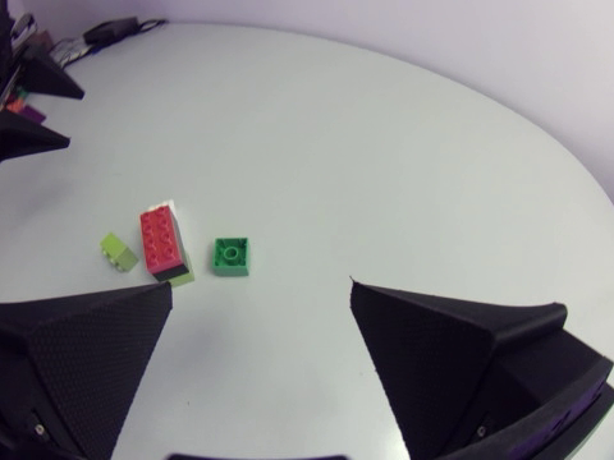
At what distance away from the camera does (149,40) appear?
63.5 centimetres

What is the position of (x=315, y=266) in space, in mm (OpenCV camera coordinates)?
(8, 35, 279)

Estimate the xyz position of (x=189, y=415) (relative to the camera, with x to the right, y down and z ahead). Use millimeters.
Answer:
(-92, 161, 196)

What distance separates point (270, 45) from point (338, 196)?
0.453 metres

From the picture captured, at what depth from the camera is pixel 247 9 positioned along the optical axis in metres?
0.600

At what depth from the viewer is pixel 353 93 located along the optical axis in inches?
17.49

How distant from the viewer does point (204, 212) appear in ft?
1.010

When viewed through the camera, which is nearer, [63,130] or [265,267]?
[265,267]

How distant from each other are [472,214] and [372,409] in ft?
0.821

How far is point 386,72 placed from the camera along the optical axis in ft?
1.639

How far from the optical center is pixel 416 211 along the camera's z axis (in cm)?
31.9

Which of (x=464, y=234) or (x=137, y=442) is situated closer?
(x=137, y=442)

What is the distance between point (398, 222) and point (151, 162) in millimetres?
324

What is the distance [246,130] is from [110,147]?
222 mm

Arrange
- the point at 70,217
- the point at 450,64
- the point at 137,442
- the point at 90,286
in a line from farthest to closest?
the point at 450,64 > the point at 70,217 > the point at 90,286 > the point at 137,442

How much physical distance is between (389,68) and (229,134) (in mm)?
366

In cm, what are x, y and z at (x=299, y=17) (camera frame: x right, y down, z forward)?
(0.2, -51.4, 57.1)

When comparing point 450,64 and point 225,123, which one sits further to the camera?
point 450,64

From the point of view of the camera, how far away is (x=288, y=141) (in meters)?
0.374

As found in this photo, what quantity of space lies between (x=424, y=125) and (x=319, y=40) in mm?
362

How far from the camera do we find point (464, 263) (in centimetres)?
28.5

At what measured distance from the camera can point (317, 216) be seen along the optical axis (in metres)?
0.310

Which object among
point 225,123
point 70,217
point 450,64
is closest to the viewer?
point 70,217
